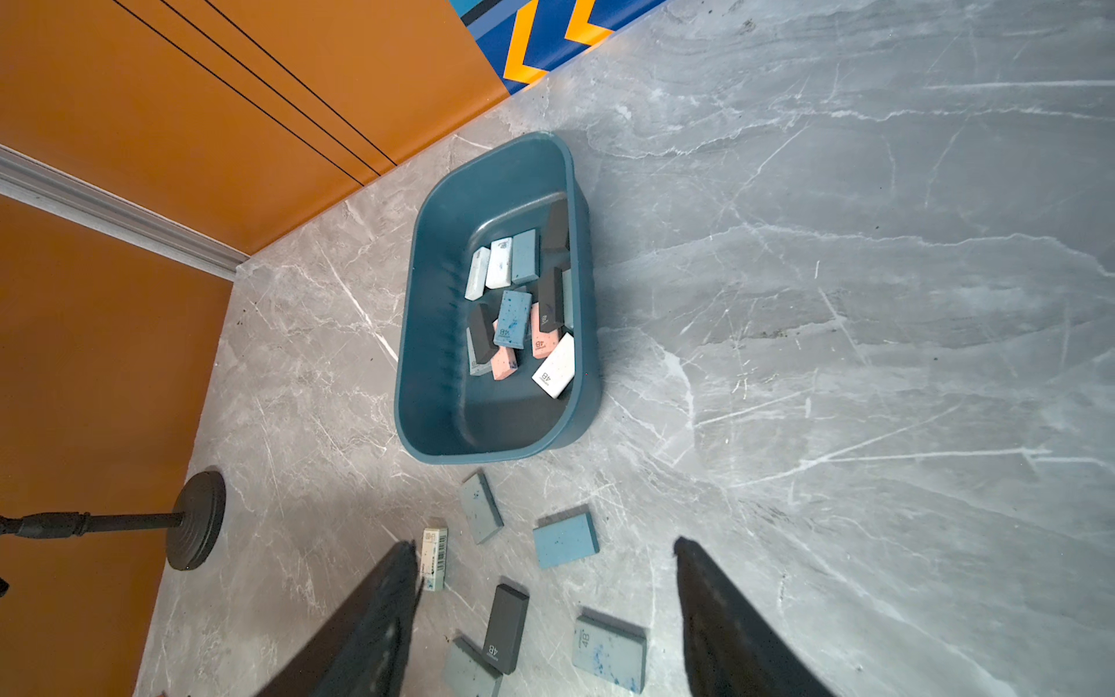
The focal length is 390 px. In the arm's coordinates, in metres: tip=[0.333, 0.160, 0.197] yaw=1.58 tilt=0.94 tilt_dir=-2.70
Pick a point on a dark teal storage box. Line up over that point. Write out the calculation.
Dark teal storage box: at (466, 419)
Spot straight below the gripper: (693, 525)
Gap right in the picture ≈ -0.184 m
Gap up in the picture ≈ 0.076 m
Picture right, in the arm's axes = (cos(yaw), sin(yaw)) = (cos(1.58), sin(1.58)) = (-0.009, 1.000)
Picture up, in the arm's axes = (-sin(yaw), cos(yaw)) = (-1.000, -0.009)
Move = gap right · picture right + gap up · picture up = -0.184 · (-0.009, 1.000) + 0.076 · (-1.000, -0.009) = (-0.074, -0.185) m
New position = tip + move = (0.333, 0.160) + (-0.074, -0.185) = (0.259, -0.025) m
Length of the move = √((-0.074)² + (-0.185)²) = 0.199 m
Already lined up (within 0.02 m)? 0.199 ≥ 0.02, so no
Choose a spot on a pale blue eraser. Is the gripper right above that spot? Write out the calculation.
Pale blue eraser: at (610, 651)
Spot straight below the gripper: (693, 525)
Gap right in the picture ≈ -0.056 m
Gap up in the picture ≈ -0.067 m
Picture right, in the arm's axes = (cos(yaw), sin(yaw)) = (cos(1.58), sin(1.58)) = (-0.009, 1.000)
Picture up, in the arm's axes = (-sin(yaw), cos(yaw)) = (-1.000, -0.009)
Move = gap right · picture right + gap up · picture up = -0.056 · (-0.009, 1.000) + (-0.067) · (-1.000, -0.009) = (0.068, -0.055) m
New position = tip + move = (0.333, 0.160) + (0.068, -0.055) = (0.401, 0.105) m
Length of the move = √(0.068² + (-0.055)²) = 0.087 m
Lined up (within 0.02 m)? 0.087 ≥ 0.02, so no
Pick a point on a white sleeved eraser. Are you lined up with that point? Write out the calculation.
White sleeved eraser: at (478, 272)
Spot straight below the gripper: (693, 525)
Gap right in the picture ≈ -0.168 m
Gap up in the picture ≈ 0.203 m
Picture right, in the arm's axes = (cos(yaw), sin(yaw)) = (cos(1.58), sin(1.58)) = (-0.009, 1.000)
Picture up, in the arm's axes = (-sin(yaw), cos(yaw)) = (-1.000, -0.009)
Move = gap right · picture right + gap up · picture up = -0.168 · (-0.009, 1.000) + 0.203 · (-1.000, -0.009) = (-0.201, -0.170) m
New position = tip + move = (0.333, 0.160) + (-0.201, -0.170) = (0.132, -0.010) m
Length of the move = √((-0.201)² + (-0.170)²) = 0.263 m
Lined up (within 0.02 m)? 0.263 ≥ 0.02, so no
